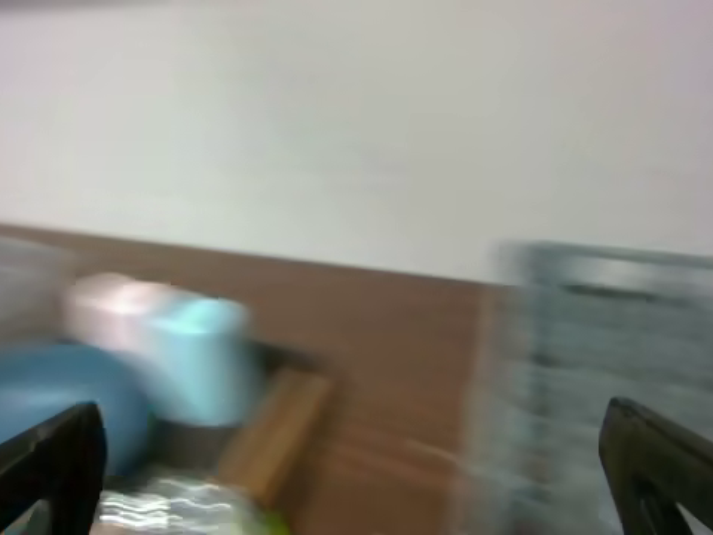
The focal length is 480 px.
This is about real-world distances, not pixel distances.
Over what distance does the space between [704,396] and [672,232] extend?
0.22 metres

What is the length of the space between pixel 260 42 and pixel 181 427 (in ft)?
1.54

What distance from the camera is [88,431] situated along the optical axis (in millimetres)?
86

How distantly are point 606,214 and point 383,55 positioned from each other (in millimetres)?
313

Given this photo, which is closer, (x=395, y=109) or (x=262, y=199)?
(x=395, y=109)

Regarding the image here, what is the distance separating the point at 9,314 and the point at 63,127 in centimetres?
37.2

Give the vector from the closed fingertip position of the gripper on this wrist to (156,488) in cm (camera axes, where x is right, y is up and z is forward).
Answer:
(-13.5, -11.5, 23.1)

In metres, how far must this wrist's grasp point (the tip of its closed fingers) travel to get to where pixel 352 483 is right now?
0.27

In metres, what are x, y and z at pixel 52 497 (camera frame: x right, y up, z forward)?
(-0.048, -0.036, 0.076)

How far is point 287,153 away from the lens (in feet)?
2.14

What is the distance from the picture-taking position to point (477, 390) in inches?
16.82

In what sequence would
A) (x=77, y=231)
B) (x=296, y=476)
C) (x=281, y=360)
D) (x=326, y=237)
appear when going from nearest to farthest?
(x=296, y=476), (x=281, y=360), (x=326, y=237), (x=77, y=231)

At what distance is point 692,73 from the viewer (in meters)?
0.46

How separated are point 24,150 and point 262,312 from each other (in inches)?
23.19

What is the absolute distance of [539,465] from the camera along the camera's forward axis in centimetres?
33.1

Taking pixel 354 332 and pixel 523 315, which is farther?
pixel 354 332

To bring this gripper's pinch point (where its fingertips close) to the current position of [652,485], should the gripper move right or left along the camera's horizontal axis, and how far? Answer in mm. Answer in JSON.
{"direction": "right", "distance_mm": 49}

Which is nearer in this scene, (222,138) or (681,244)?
(681,244)

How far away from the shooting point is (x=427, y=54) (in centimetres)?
54.4

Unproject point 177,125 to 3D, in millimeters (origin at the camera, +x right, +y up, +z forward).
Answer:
(-260, 206, 698)

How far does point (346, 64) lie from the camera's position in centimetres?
58.0

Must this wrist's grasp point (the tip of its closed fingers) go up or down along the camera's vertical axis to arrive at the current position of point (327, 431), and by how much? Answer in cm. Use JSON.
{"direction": "down", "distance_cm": 9.6}

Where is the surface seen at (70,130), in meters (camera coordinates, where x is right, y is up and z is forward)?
(-0.463, 0.222, 0.773)

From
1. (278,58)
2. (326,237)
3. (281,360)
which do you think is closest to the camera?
(281,360)

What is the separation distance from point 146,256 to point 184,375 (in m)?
0.41

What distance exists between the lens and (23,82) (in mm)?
771

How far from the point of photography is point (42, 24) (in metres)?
0.72
